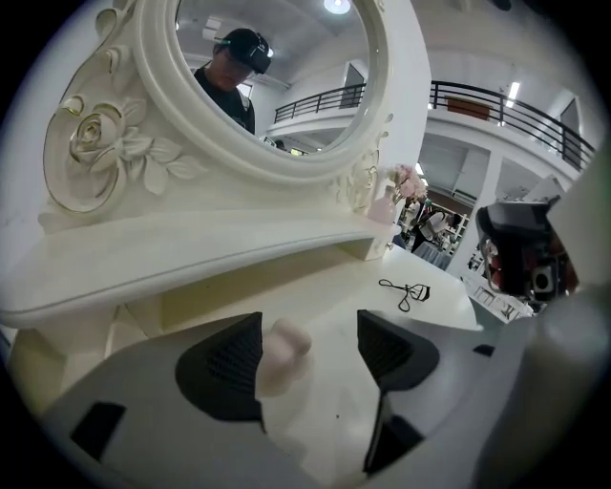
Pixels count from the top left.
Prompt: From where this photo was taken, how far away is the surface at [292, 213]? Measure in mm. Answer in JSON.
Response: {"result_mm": 259}

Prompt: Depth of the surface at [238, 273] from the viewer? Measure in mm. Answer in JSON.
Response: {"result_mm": 212}

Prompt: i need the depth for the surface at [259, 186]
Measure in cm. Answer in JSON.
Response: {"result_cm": 20.5}

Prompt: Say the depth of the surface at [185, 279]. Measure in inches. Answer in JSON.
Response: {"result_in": 3.0}

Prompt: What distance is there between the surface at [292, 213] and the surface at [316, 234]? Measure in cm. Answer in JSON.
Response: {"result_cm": 9.9}

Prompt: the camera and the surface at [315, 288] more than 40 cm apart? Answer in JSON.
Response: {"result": false}

